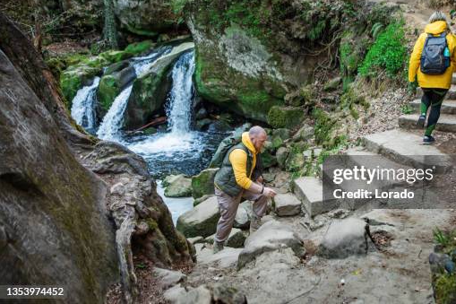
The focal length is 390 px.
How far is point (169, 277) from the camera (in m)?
3.717
